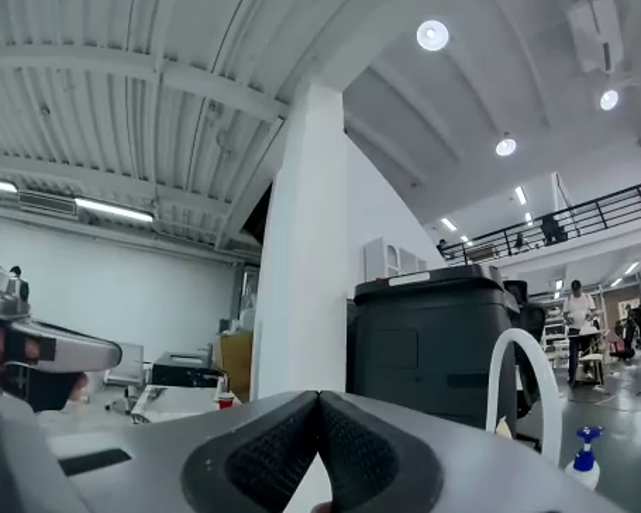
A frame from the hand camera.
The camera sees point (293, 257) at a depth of 70 centimeters.
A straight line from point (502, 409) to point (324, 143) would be 124 centimeters long.
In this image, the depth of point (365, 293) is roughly 74 centimeters.
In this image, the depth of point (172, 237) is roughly 358 centimeters.
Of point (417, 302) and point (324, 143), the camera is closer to point (417, 302).
